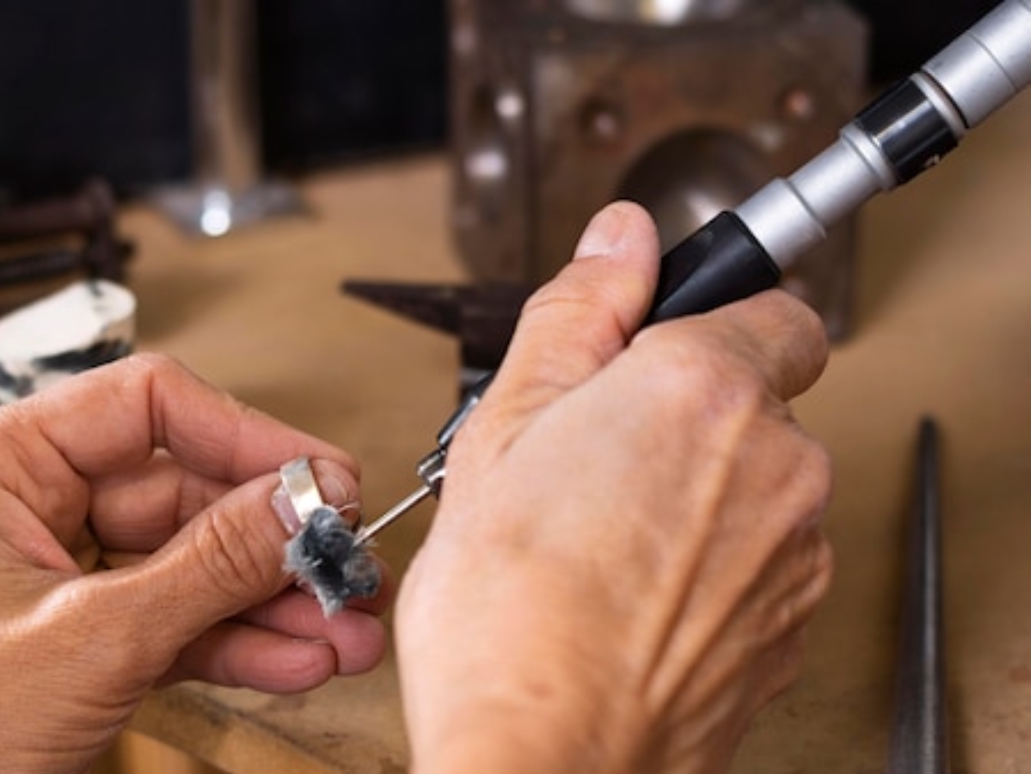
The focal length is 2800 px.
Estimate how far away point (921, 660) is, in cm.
91.2
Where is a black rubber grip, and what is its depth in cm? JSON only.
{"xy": [712, 269], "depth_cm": 82.8}
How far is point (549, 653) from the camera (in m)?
0.736
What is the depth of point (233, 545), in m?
0.865
